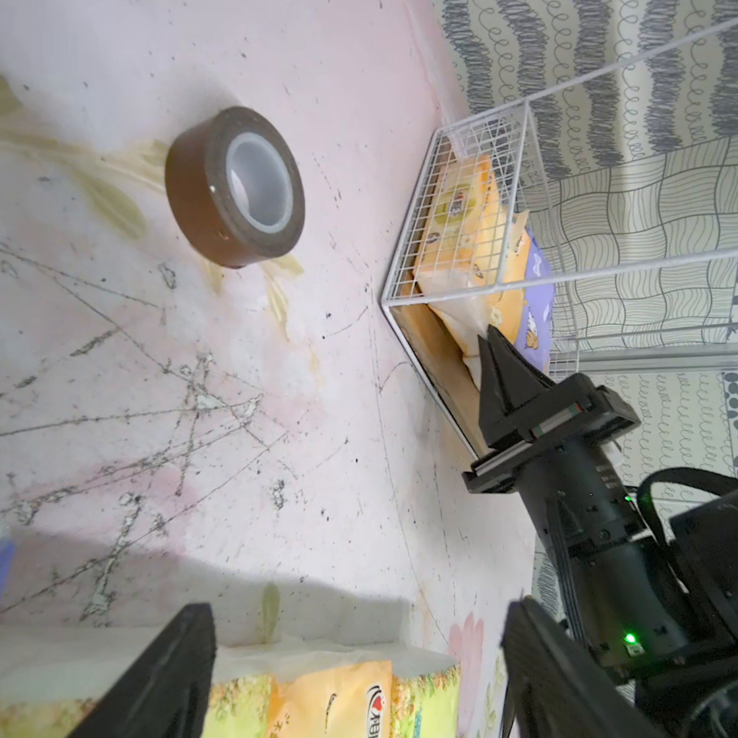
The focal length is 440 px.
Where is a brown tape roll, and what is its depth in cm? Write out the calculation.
Position in the image: (234, 184)
Endpoints: (173, 213), (295, 166)
Size in pixels = sqrt((295 - 173)^2 + (213 - 166)^2) = 131 px
Real size ≈ 5.8 cm
Distance = focal length * real size / size in pixels = 440 * 5.8 / 131 = 19.5 cm
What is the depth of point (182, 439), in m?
0.181
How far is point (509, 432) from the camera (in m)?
0.276
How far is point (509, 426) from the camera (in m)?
0.276
